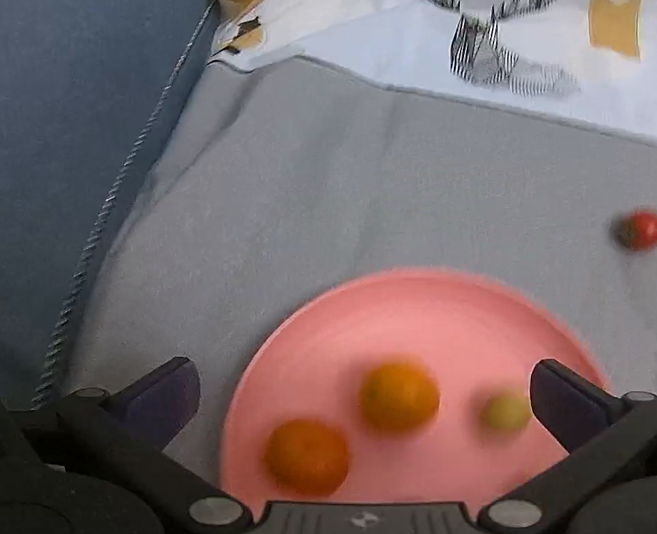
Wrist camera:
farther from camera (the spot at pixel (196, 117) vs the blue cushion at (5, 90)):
the spot at pixel (196, 117)
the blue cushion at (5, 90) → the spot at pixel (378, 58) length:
0.312 m
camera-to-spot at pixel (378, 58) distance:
0.418 m
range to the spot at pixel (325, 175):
0.342 m
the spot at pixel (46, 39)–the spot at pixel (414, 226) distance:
0.252 m
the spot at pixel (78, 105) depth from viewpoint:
0.245 m
